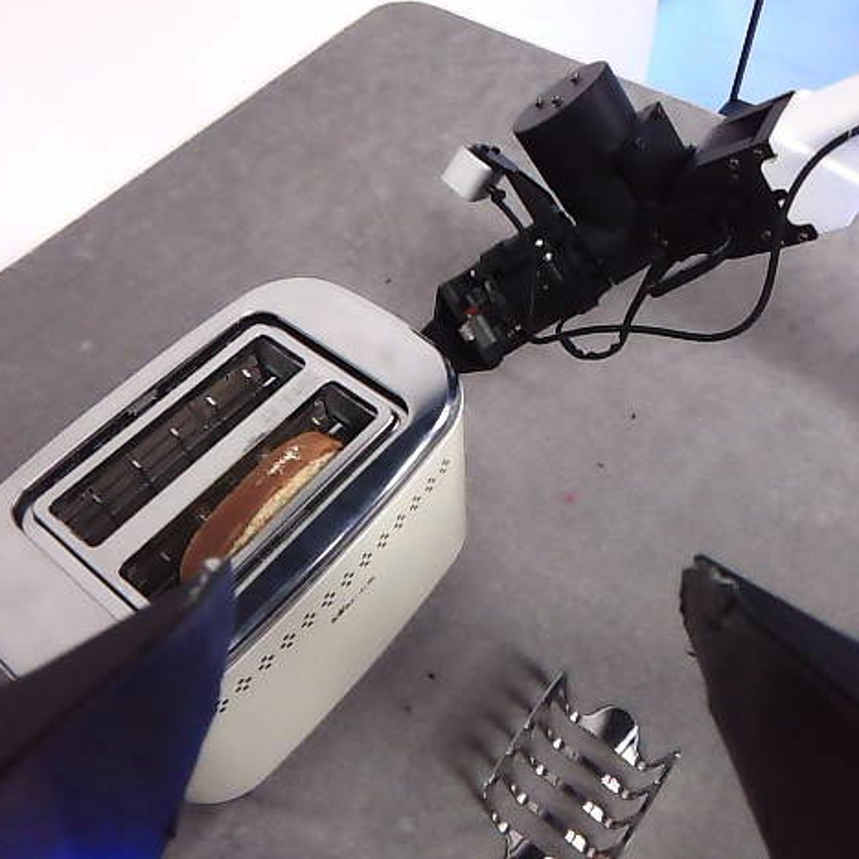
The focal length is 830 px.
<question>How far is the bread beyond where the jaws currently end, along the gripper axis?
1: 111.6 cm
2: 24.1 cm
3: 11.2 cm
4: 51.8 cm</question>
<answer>2</answer>
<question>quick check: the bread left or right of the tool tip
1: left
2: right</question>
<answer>1</answer>
